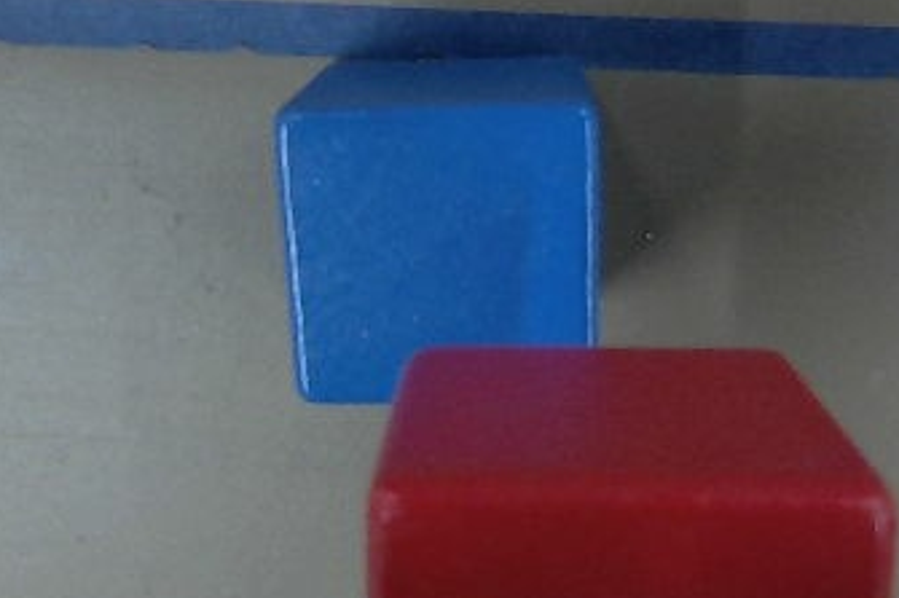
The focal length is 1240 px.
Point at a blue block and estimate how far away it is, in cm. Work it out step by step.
Location: (436, 181)
Edge pixels: (284, 233), (595, 227)
Size in pixels = √((595 − 284)² + (233 − 227)²) = 311 px
Physical size ≈ 4.9 cm
Depth = focal length × physical size ÷ size in pixels = 1240 × 4.9 ÷ 311 = 19.5 cm
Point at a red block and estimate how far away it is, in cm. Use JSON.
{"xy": [634, 543], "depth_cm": 11.4}
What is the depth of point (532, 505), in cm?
11.4
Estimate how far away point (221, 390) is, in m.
0.256
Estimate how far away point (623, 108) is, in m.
0.236
